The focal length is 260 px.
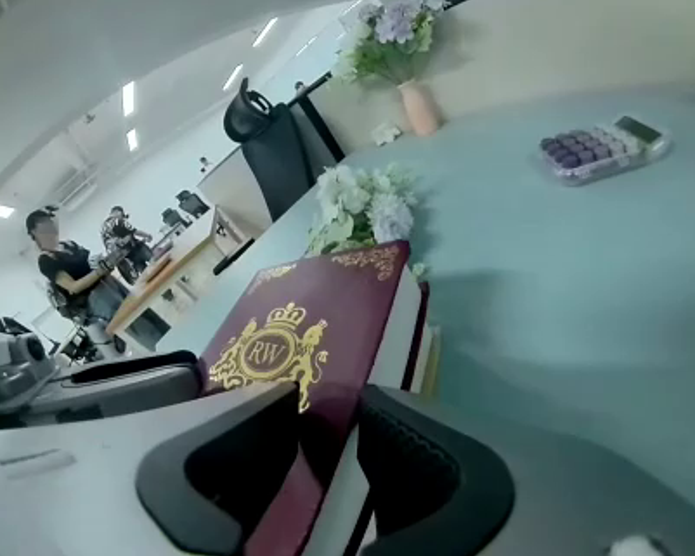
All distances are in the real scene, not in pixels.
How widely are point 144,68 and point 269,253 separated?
251.4 cm

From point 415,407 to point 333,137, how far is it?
88.8 centimetres

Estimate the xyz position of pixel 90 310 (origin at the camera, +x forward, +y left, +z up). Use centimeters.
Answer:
(119.1, 157.6, -24.1)

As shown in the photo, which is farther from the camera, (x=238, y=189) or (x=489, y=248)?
(x=238, y=189)

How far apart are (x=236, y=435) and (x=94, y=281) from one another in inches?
72.38

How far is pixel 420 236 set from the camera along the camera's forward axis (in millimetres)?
308

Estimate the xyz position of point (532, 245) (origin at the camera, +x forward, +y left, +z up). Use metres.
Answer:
(0.213, -0.171, 0.027)

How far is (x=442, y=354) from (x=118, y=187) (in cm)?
680.1

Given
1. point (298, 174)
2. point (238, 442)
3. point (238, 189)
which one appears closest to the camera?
point (238, 442)

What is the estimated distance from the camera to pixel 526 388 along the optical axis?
146 millimetres

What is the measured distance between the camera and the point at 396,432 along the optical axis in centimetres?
7.8

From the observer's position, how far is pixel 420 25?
352 millimetres

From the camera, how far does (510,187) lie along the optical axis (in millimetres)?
279

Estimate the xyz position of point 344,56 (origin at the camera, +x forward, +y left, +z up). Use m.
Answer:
(0.434, 0.000, 0.461)

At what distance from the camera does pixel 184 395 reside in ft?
0.45

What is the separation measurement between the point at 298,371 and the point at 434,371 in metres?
0.11

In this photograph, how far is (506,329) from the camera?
0.589 feet

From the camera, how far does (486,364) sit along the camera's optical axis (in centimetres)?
17.2

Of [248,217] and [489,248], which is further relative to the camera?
[248,217]

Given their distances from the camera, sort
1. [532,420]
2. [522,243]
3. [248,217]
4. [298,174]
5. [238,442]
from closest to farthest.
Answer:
[238,442]
[532,420]
[522,243]
[298,174]
[248,217]

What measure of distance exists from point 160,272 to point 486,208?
1471 millimetres

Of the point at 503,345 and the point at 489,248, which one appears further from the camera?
the point at 489,248

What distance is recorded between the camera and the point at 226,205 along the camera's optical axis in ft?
6.31
